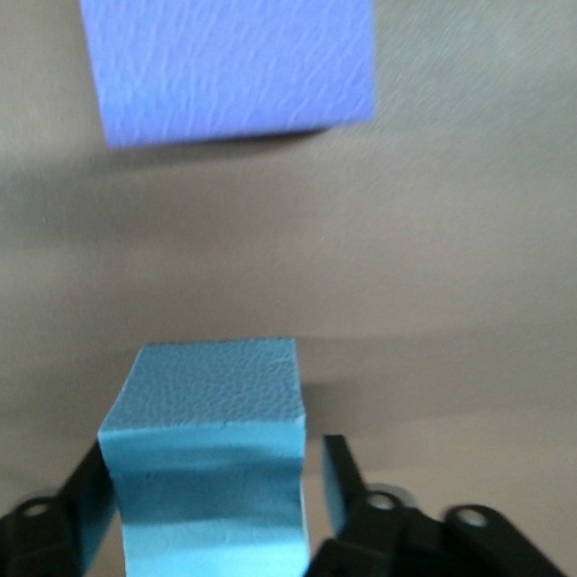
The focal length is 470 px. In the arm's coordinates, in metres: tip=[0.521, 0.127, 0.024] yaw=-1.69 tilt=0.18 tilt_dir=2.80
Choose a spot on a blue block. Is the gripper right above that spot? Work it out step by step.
Blue block: at (214, 391)
Where the gripper would land: (222, 459)
Gap right in the image ≈ 0.000 m
Gap up in the image ≈ 0.036 m
Image right, in the arm's axes = (cos(yaw), sin(yaw)) = (cos(-1.69), sin(-1.69)) = (-0.119, -0.993)
Image up, in the arm's axes = (-sin(yaw), cos(yaw)) = (0.993, -0.119)
Move = gap right × image right + gap up × image up = 0.000 × (-0.119, -0.993) + 0.036 × (0.993, -0.119) = (0.036, -0.004) m
Goal = tip + move = (0.521, 0.127) + (0.036, -0.004) = (0.557, 0.123) m
Distance to move = √(0.036² + (-0.004)²) = 0.036 m
Lined up (within 0.02 m)? 0.036 ≥ 0.02, so no
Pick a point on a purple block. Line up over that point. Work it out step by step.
Purple block: at (227, 66)
Where the gripper would land: (222, 459)
Gap right in the image ≈ 0.008 m
Gap up in the image ≈ 0.120 m
Image right, in the arm's axes = (cos(yaw), sin(yaw)) = (cos(-1.69), sin(-1.69)) = (-0.119, -0.993)
Image up, in the arm's axes = (-sin(yaw), cos(yaw)) = (0.993, -0.119)
Move = gap right × image right + gap up × image up = 0.008 × (-0.119, -0.993) + 0.120 × (0.993, -0.119) = (0.118, -0.022) m
Goal = tip + move = (0.521, 0.127) + (0.118, -0.022) = (0.639, 0.105) m
Distance to move = √(0.118² + (-0.022)²) = 0.120 m
Lined up to begin with (within 0.02 m)? 0.120 ≥ 0.02, so no
